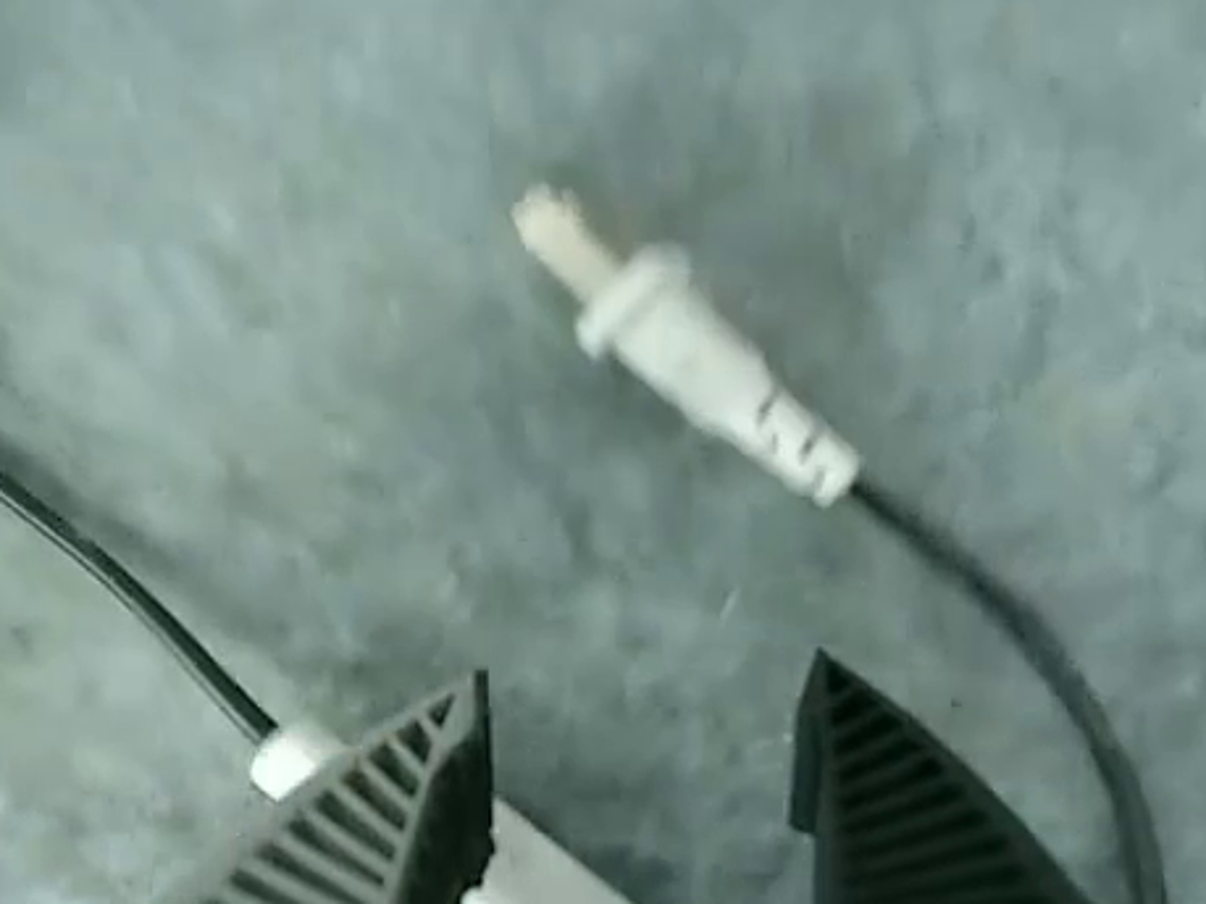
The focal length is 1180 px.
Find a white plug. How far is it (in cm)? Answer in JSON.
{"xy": [647, 314], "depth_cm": 14.4}
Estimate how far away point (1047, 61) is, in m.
0.16
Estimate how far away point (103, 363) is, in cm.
17.2
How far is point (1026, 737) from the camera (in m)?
0.15
